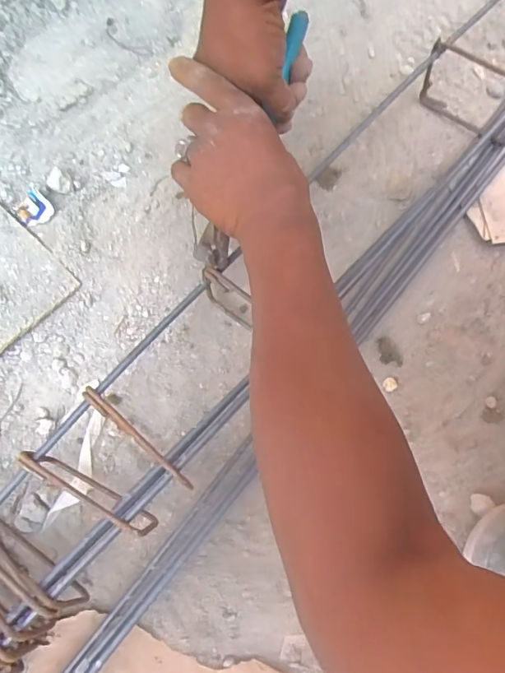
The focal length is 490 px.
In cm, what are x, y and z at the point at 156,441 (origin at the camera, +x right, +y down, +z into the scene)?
(-8.6, 9.4, 43.7)

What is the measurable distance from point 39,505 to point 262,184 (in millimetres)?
315

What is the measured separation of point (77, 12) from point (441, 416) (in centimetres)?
59.5

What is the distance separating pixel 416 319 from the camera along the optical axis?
46.7 cm

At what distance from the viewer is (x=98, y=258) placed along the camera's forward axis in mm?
479

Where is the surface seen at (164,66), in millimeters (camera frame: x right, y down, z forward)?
(-100, -305, 552)

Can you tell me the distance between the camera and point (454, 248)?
0.484 meters

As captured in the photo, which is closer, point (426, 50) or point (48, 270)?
point (48, 270)

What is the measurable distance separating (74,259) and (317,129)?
0.284 meters

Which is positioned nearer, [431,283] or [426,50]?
[431,283]

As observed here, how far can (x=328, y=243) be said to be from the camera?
483mm

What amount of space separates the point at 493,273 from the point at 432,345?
98 millimetres

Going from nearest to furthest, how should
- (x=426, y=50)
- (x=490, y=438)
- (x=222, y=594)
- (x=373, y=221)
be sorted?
(x=222, y=594) < (x=490, y=438) < (x=373, y=221) < (x=426, y=50)

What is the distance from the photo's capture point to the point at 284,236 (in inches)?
11.86

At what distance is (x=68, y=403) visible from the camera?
0.445 metres

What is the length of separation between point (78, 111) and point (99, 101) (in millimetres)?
25

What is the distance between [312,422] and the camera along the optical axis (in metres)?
0.240

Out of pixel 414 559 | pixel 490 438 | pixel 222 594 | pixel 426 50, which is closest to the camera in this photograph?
pixel 414 559

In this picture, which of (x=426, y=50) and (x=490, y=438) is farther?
(x=426, y=50)

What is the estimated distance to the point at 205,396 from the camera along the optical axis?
45.0 cm

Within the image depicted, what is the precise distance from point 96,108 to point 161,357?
28.6cm

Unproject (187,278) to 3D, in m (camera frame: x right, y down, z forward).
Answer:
(-0.063, -0.056, 0.474)

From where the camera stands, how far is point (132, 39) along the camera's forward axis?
556 millimetres
